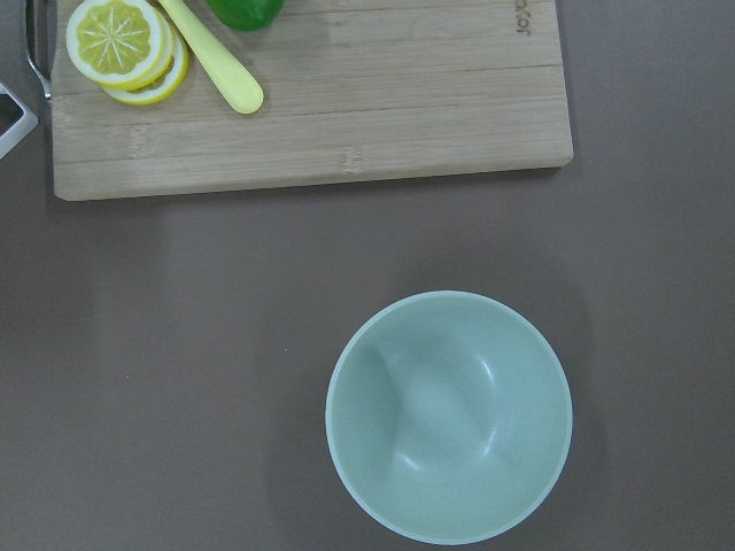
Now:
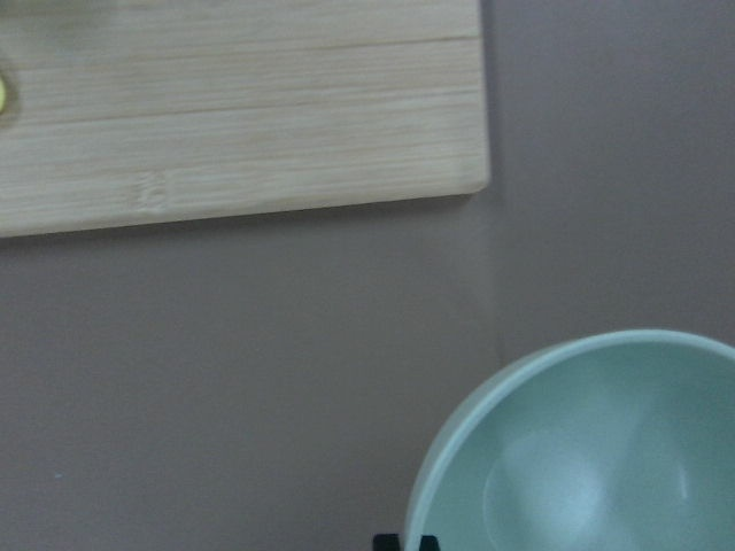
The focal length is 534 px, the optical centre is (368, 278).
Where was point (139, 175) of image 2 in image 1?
[344, 149]
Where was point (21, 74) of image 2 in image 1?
[270, 84]
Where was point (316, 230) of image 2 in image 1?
[453, 190]
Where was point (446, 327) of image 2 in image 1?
[543, 258]
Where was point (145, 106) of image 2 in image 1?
[349, 105]
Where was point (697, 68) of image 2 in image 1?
[710, 85]
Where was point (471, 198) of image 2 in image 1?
[560, 169]
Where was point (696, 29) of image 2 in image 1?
[708, 60]
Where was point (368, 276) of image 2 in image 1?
[488, 221]
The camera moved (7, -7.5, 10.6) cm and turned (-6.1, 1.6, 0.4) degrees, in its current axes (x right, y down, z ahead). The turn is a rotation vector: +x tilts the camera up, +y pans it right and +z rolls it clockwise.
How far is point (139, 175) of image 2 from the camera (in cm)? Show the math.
Match in image 1: (344, 149)
Lens distortion: small
Corrected for the turn = (344, 149) rotated by (6.1, -1.6, -0.4) degrees = (327, 87)
Shift in x = 327 - 139 = 188 px
Pixels from centre = 327 - 368 = -41 px
Depth = (focal length × move right - pixels from centre × move ahead) / shift = (534 × 7 - (-41) × 10.6) / 188 = (3738 - (-434.6)) / 188 = 4172.6 / 188 = 22.2 cm
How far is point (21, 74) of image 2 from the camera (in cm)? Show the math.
Match in image 1: (270, 84)
Lens distortion: small
Corrected for the turn = (270, 84) rotated by (6.1, -1.6, -0.4) degrees = (248, 16)
Shift in x = 248 - 21 = 227 px
Pixels from centre = 248 - 368 = -120 px
Depth = (focal length × move right - pixels from centre × move ahead) / shift = (534 × 7 - (-120) × 10.6) / 227 = (3738 - (-1272)) / 227 = 5010 / 227 = 22.1 cm
